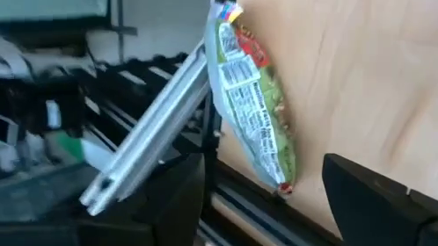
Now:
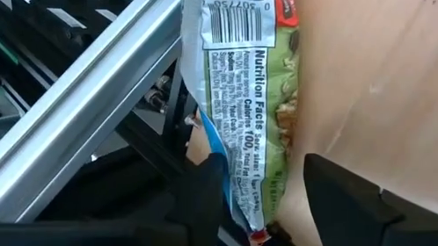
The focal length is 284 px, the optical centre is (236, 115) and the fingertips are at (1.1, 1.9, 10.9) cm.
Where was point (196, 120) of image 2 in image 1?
[221, 133]
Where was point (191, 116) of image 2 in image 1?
[218, 131]
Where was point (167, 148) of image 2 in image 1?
[205, 153]
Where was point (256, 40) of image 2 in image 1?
[250, 78]
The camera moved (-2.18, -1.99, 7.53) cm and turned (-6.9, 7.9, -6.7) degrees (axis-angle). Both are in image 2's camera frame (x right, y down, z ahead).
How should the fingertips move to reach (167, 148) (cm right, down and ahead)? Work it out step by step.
In image 1: (205, 153)
Lens distortion: small
Without the rotation = (205, 153) rotated by (6.9, -7.9, 6.7) degrees = (163, 113)
Disparity in y = 113 - 148 = -35 px
Pixels from centre = 113 - 115 = -2 px
Depth = (focal length * move down - pixels from centre * move ahead) / disparity = (284 * (-1.99) - (-2) * 7.53) / (-35) = (-565.16 - (-15.06)) / (-35) = -550.1 / (-35) = 15.7 cm
Right of the camera = (x - centre x) * depth / focal length = (167 - 236) * 15.7 / 284 = -3.8 cm
Down from the camera = (y - centre y) * depth / focal length = (148 - 115) * 15.7 / 284 = 1.8 cm
From the fingertips = (right, down, depth) - fingertips = (-3.8, 1.8, 15.7) - (1.1, 1.9, 10.9) = (-4.9, -0.1, 4.8) cm
Is that point where the fingertips would close? no
